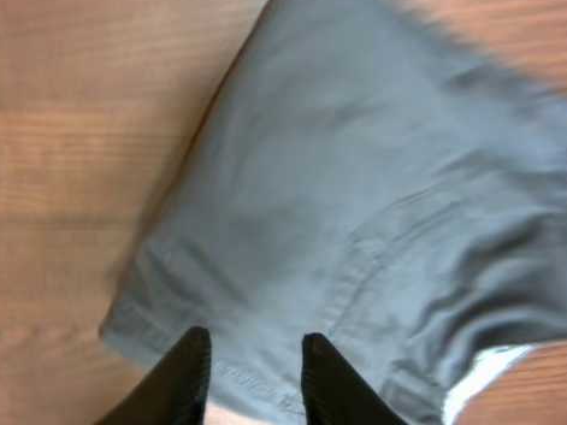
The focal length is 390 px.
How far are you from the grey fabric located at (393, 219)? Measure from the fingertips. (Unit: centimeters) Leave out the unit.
20.4

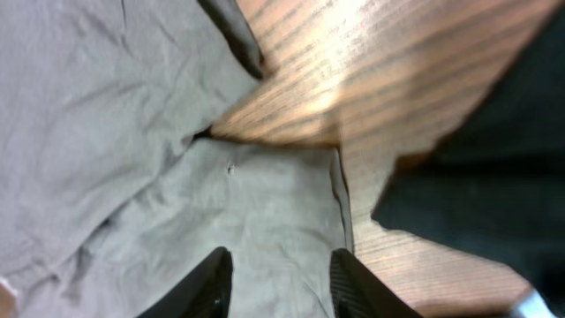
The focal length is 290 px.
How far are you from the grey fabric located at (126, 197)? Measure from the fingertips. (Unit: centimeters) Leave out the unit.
18.1

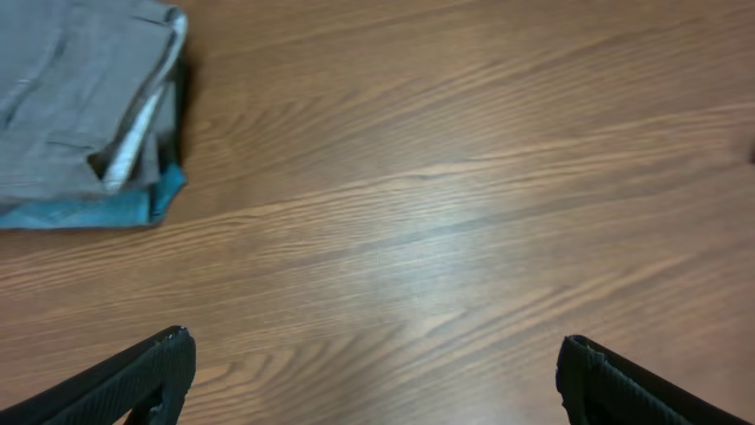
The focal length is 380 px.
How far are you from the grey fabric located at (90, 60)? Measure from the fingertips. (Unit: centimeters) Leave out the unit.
42.4

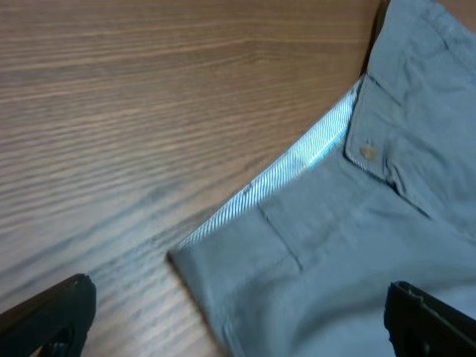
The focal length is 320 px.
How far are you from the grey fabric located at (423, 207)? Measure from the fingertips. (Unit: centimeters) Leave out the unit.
25.3

